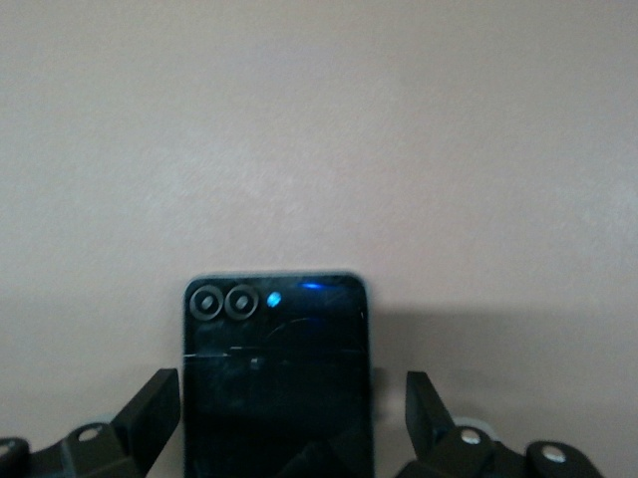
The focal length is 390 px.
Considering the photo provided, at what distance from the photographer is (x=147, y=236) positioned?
164 millimetres

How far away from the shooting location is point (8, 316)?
163mm

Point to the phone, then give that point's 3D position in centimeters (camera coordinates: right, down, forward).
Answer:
(278,345), at (-1.7, 4.1, 15.1)

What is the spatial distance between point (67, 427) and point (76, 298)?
0.054 m

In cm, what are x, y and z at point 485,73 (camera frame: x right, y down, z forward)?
(7.2, -7.3, 16.7)

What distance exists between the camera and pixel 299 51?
0.555 ft

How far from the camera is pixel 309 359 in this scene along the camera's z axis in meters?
0.150

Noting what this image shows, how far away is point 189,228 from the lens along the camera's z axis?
16.4 centimetres

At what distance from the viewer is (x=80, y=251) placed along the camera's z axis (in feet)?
0.539

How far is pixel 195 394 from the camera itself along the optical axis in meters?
0.150

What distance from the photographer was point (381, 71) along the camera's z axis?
6.61 inches

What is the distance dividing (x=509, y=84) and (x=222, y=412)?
0.182m

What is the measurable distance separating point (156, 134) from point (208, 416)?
0.393 feet

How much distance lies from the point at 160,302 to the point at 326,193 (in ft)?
0.274

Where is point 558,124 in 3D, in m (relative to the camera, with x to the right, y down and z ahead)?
(0.102, -0.050, 0.165)
